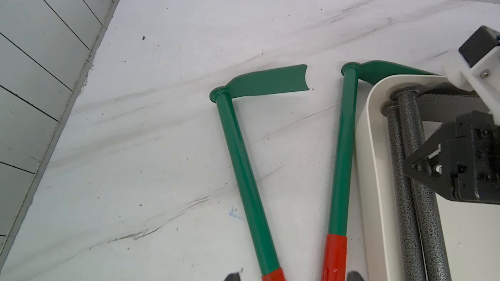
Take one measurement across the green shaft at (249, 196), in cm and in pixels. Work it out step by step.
True size ≈ 22.1 cm
Endpoints: (220, 91), (271, 271)
Apparent size = √((271 - 220)² + (271 - 91)²) = 187 px
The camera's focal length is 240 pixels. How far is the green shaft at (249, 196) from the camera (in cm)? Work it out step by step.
Depth = focal length × true size / apparent size = 240 × 22.1 / 187 = 28.4 cm
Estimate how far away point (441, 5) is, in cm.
44.7
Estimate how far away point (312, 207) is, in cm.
29.8
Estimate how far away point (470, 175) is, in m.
0.18
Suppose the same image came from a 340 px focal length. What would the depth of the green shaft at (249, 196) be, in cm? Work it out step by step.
Depth = focal length × true size / apparent size = 340 × 22.1 / 187 = 40.2 cm
